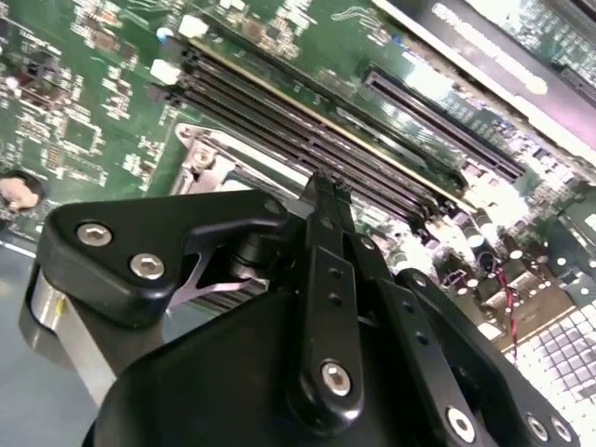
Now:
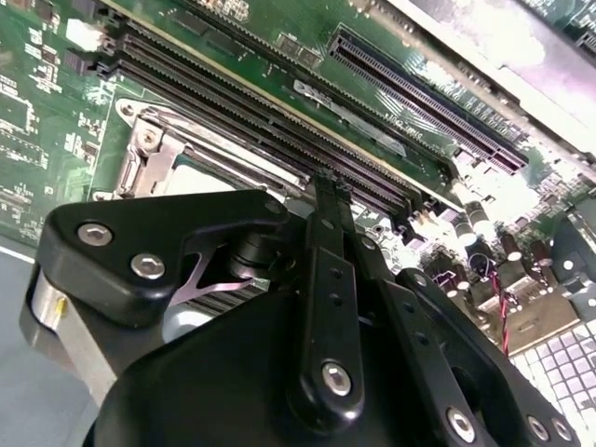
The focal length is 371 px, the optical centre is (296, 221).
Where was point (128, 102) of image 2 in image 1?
[187, 126]
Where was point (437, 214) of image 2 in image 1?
[451, 218]
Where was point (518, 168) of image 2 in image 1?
[517, 177]
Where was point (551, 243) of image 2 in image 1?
[546, 244]
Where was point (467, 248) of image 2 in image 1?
[474, 249]
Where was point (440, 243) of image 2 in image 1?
[450, 246]
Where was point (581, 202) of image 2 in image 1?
[569, 206]
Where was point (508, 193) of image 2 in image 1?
[508, 199]
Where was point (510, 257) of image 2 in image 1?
[513, 255]
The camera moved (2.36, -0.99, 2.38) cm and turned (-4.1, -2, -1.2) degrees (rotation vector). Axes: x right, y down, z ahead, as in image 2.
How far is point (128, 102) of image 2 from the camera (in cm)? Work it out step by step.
In image 1: (187, 126)
Lens distortion: small
Corrected for the turn = (187, 126) rotated by (4.1, 2, 1.2) degrees = (201, 96)
Shift in x = 201 - 128 = 73 px
Pixels from centre = 201 - 296 = -95 px
Depth = (focal length × move right - pixels from centre × move ahead) / shift = (371 × 2.36 - (-95) × 2.38) / 73 = (875.56 - (-226.1)) / 73 = 1101.66 / 73 = 15.1 cm
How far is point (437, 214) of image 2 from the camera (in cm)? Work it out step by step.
In image 1: (451, 218)
Lens distortion: small
Corrected for the turn = (451, 218) rotated by (4.1, 2, 1.2) degrees = (467, 195)
Shift in x = 467 - 437 = 30 px
Pixels from centre = 467 - 296 = 171 px
Depth = (focal length × move right - pixels from centre × move ahead) / shift = (371 × 2.36 - 171 × 2.38) / 30 = (875.56 - 406.98) / 30 = 468.58 / 30 = 15.6 cm
